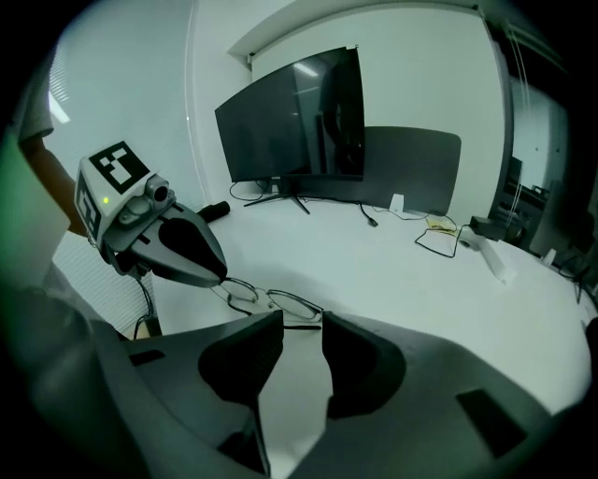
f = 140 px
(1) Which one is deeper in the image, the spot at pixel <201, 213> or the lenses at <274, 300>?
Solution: That's the spot at pixel <201, 213>.
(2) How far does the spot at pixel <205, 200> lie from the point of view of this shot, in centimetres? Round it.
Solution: About 79 cm.
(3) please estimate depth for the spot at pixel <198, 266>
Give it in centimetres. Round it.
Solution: Estimated at 13 cm.
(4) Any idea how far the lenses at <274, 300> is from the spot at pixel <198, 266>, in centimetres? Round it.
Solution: That's roughly 11 cm.
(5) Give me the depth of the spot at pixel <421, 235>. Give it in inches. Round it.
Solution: Roughly 11 in from the viewpoint.
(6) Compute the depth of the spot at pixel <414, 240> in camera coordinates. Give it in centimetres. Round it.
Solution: That's 27 cm.
